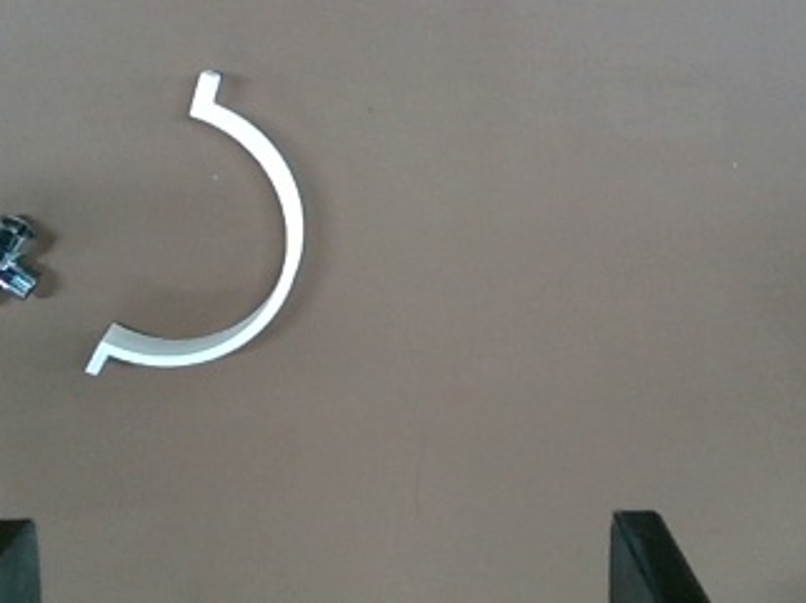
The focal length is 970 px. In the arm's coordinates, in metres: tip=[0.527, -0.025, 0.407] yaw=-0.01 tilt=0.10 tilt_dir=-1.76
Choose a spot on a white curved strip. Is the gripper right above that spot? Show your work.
White curved strip: at (128, 346)
Spot straight below the gripper: (385, 147)
Error right in the picture ≈ -0.157 m
Error up in the picture ≈ -0.116 m
Picture right, in the arm's axes = (cos(yaw), sin(yaw)) = (cos(-0.01), sin(-0.01)) = (1.000, -0.010)
Picture up, in the arm's axes = (-sin(yaw), cos(yaw)) = (0.010, 1.000)
Move = error right × picture right + error up × picture up = -0.157 × (1.000, -0.010) + (-0.116) × (0.010, 1.000) = (-0.158, -0.114) m
New position = tip + move = (0.527, -0.025) + (-0.158, -0.114) = (0.369, -0.139) m
Length of the move = √((-0.158)² + (-0.114)²) = 0.195 m
Lined up (within 0.02 m)? 0.195 ≥ 0.02, so no
